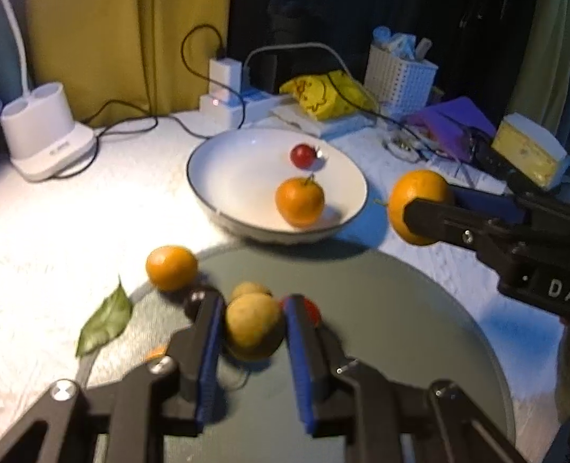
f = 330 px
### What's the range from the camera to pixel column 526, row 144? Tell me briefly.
The estimated depth of pixel column 526, row 144 from the camera is 381 mm.

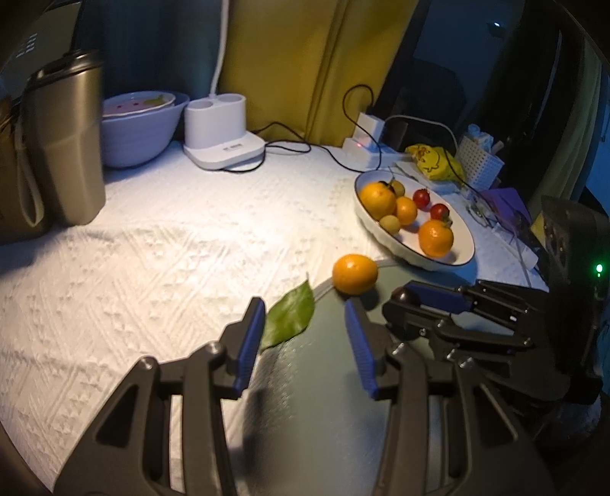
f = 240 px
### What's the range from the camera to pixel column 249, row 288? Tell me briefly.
The estimated depth of pixel column 249, row 288 from the camera is 170 mm.

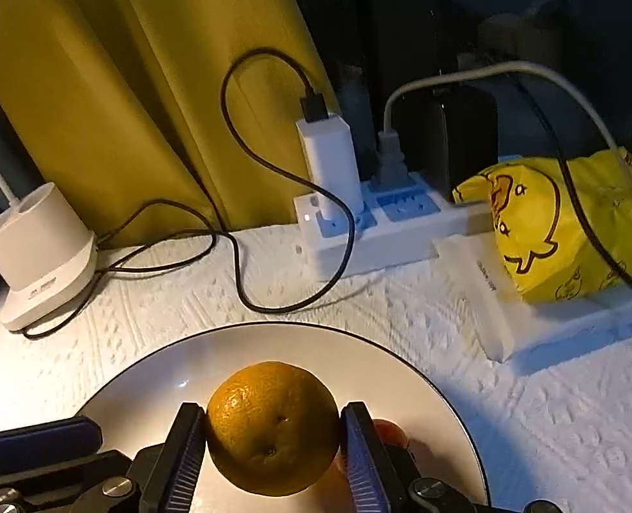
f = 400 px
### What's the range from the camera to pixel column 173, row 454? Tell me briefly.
The estimated depth of pixel column 173, row 454 from the camera is 83 mm.

